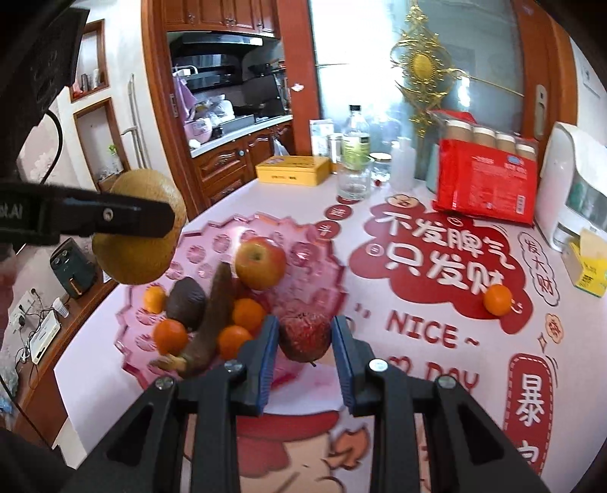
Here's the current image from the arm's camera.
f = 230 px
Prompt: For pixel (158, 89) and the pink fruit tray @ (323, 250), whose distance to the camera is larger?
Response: It would be pixel (158, 89).

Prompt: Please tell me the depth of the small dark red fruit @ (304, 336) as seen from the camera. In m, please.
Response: About 0.113 metres.

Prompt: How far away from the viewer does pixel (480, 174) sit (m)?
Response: Its depth is about 0.345 metres.

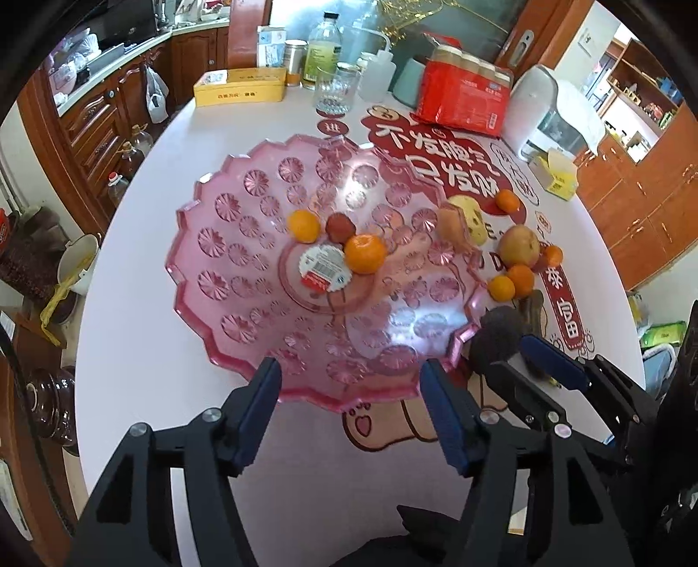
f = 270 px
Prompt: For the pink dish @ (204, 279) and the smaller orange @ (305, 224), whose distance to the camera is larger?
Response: It would be the smaller orange.

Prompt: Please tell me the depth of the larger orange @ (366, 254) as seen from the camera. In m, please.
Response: About 0.244 metres.

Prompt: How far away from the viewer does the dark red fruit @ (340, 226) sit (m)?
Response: Its depth is about 0.275 metres.

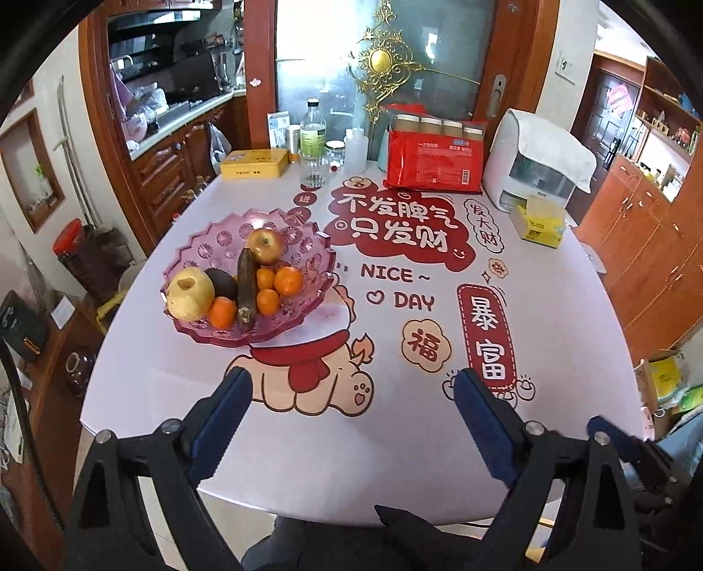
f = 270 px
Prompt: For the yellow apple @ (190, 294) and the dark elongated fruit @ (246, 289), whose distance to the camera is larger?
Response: It would be the dark elongated fruit.

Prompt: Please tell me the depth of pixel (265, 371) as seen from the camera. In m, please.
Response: About 0.352 metres.

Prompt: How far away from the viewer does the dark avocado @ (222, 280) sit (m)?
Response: Its depth is about 0.369 metres.

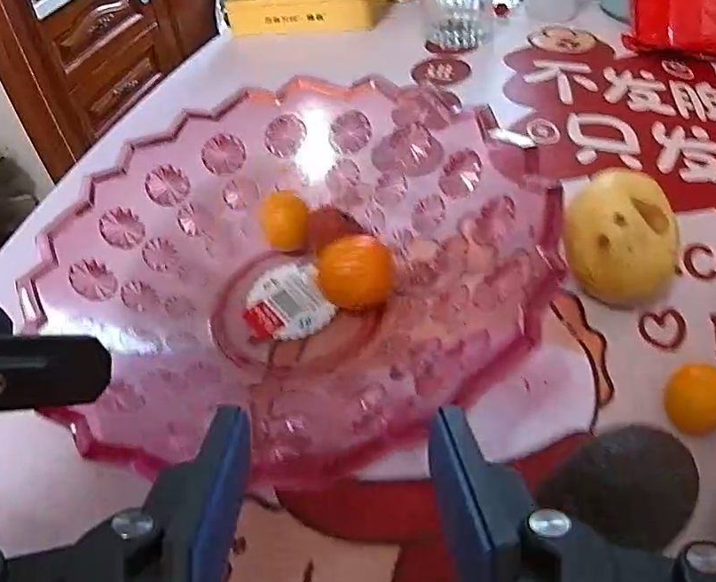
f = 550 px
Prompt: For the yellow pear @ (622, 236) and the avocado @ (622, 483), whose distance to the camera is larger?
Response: It would be the yellow pear.

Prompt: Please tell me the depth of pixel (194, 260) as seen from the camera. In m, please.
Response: About 0.322 metres.

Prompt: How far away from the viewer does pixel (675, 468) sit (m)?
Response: Its depth is about 0.168 metres.

